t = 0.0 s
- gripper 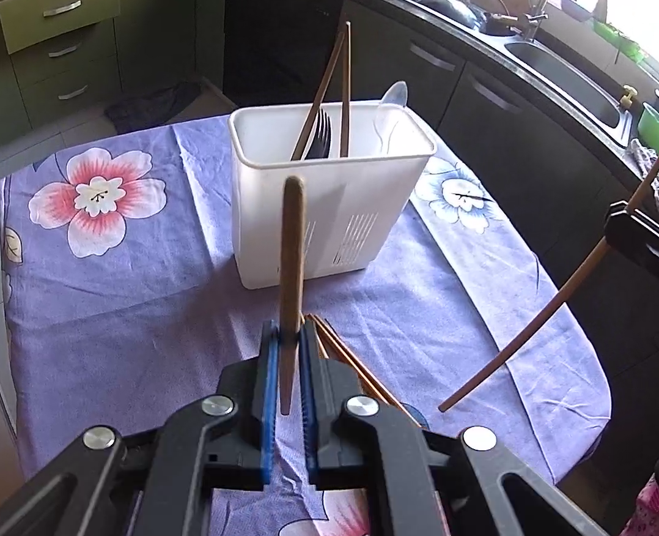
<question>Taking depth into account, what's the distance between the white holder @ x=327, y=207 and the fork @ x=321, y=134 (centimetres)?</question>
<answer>5.6 cm</answer>
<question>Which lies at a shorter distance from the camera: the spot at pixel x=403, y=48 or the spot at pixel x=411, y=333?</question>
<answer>the spot at pixel x=411, y=333</answer>
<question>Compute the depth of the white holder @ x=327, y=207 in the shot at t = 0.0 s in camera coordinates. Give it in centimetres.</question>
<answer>26.6 cm</answer>
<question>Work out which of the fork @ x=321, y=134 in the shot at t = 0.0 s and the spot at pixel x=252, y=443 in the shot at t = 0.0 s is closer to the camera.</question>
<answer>the spot at pixel x=252, y=443 in the shot at t = 0.0 s</answer>
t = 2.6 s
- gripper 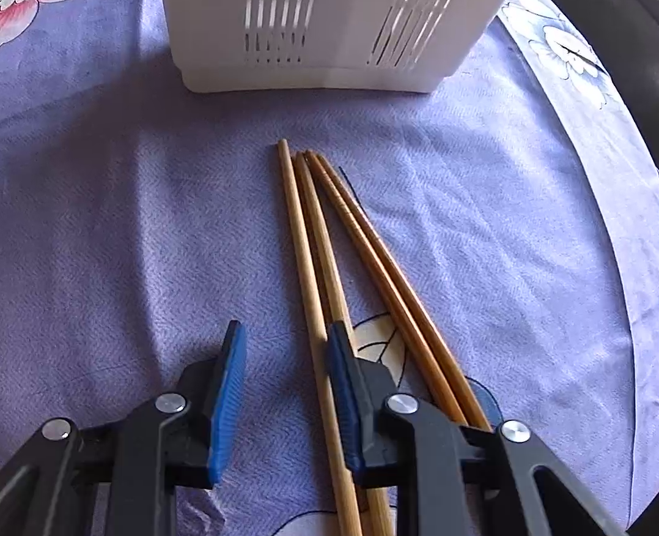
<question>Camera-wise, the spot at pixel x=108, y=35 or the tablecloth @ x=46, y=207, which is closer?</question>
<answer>the tablecloth @ x=46, y=207</answer>
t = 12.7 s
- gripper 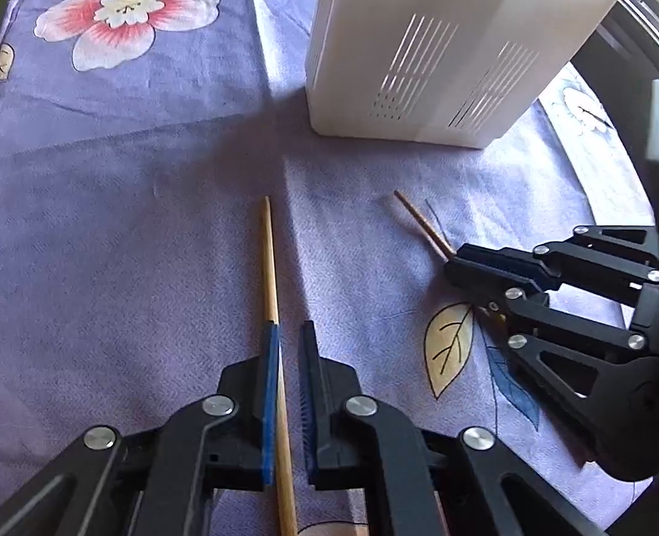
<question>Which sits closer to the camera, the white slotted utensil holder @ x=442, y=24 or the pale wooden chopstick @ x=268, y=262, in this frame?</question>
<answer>the white slotted utensil holder</answer>
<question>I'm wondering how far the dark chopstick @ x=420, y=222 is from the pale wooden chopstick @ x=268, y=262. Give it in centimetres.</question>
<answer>8.8 cm</answer>
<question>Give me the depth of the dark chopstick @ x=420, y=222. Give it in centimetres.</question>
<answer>20.5 cm</answer>
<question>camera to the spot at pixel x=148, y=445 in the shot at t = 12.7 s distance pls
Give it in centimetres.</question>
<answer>6.9 cm</answer>
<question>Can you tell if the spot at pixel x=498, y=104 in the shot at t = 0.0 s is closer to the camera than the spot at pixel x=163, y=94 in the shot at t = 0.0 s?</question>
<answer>yes</answer>
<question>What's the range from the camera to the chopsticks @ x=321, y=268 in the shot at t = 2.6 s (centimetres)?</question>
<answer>14.1 cm</answer>
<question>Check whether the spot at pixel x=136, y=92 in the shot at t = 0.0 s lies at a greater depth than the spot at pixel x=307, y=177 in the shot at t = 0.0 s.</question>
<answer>yes</answer>
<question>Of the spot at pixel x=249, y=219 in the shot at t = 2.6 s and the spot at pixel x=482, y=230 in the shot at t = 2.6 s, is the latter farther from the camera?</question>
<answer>yes</answer>
